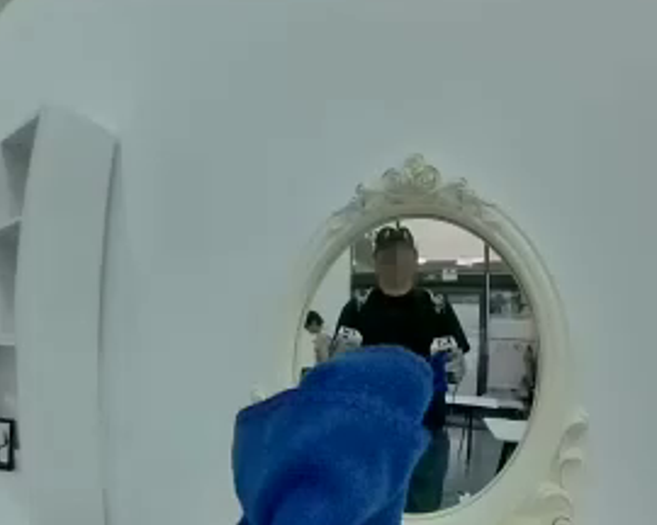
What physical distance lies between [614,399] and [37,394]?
123.0cm

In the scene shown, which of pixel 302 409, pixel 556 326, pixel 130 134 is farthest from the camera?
pixel 130 134

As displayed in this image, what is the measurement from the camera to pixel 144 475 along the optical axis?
0.791 m

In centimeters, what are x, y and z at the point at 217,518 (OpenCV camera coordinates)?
(-25.8, 59.3, 69.5)

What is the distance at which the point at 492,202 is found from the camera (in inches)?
25.05

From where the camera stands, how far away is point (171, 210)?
923 mm

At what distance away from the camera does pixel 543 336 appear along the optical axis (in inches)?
22.51

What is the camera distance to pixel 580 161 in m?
0.621

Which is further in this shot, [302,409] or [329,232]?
[329,232]

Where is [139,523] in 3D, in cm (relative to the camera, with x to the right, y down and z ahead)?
(-52.7, 70.4, 76.4)

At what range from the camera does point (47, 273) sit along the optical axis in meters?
0.803

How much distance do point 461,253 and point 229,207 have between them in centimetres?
50.9

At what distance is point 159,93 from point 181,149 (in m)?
0.247

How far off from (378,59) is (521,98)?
301mm

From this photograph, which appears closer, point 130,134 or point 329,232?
point 329,232

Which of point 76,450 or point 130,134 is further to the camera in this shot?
point 130,134

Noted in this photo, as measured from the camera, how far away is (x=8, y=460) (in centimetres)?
91.9

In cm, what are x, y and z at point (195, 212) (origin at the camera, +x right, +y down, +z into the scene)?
(-32.0, -13.1, 88.7)

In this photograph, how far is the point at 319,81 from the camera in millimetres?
829

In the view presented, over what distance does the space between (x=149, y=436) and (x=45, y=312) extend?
42.6 centimetres

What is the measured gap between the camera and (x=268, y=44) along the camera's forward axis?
912 mm

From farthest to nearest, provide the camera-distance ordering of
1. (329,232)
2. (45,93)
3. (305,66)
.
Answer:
(45,93) > (305,66) > (329,232)

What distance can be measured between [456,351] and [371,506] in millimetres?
606
